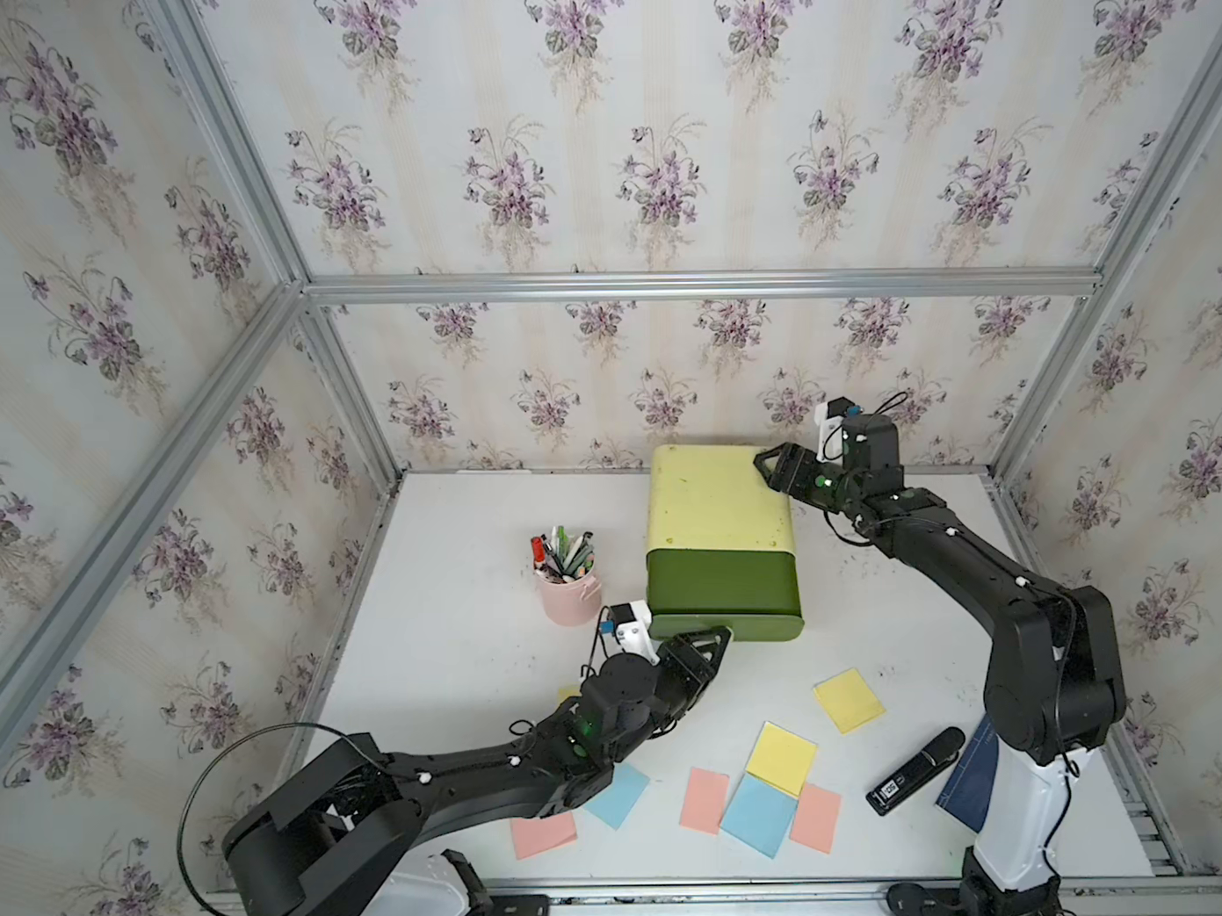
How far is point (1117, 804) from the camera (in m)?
0.85
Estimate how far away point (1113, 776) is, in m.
0.88
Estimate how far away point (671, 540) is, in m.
0.84
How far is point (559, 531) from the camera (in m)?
0.97
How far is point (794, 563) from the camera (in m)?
0.85
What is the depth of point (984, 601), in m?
0.57
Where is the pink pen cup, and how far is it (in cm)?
(574, 602), 96.2 cm
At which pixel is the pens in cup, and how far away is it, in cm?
(557, 555), 98.1 cm
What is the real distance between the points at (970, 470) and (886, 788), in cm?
71.9
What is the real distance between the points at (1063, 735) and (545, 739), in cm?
45.9
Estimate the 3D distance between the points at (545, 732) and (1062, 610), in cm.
48.7
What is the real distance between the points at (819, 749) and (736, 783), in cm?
12.7
